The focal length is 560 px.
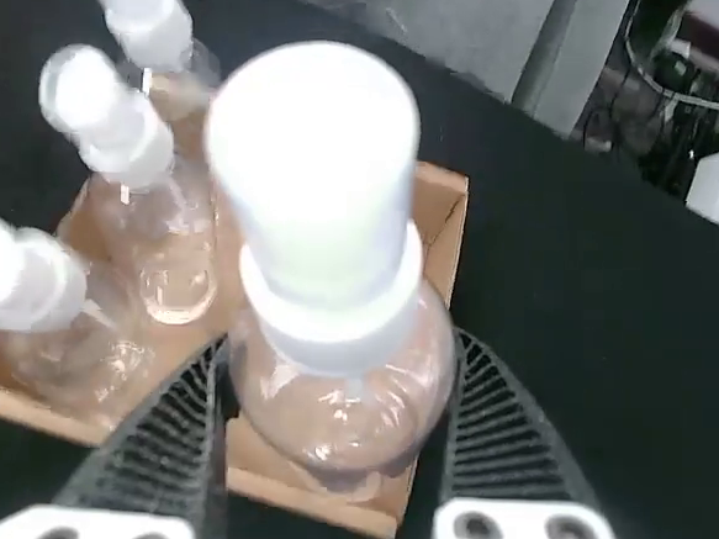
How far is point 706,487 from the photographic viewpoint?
263 mm

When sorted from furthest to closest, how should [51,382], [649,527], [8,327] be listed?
[649,527], [51,382], [8,327]

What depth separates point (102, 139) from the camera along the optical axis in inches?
5.87

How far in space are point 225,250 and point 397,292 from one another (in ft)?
0.648

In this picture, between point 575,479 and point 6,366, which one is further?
point 6,366

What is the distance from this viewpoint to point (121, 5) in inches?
6.83

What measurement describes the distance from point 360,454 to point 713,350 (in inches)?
9.96

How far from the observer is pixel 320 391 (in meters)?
0.105

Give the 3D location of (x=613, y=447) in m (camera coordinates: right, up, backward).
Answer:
(0.117, -0.082, -0.264)

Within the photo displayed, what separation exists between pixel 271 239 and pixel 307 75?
0.065 feet

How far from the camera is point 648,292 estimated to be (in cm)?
29.7

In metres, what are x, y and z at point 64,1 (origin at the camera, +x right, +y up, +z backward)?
(-0.173, 0.157, -0.322)

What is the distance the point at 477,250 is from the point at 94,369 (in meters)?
0.190

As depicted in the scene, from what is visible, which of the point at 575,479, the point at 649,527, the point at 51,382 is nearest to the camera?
the point at 575,479

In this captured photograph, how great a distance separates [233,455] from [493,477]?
169 mm

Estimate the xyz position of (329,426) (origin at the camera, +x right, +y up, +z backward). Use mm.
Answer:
(-6, -30, -108)

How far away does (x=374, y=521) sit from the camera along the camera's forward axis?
7.45 inches

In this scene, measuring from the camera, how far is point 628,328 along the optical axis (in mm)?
288

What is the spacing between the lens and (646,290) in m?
0.298

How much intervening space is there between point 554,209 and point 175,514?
27.2 cm

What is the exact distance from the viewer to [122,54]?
31.3 cm

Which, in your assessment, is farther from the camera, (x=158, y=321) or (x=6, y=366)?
(x=158, y=321)
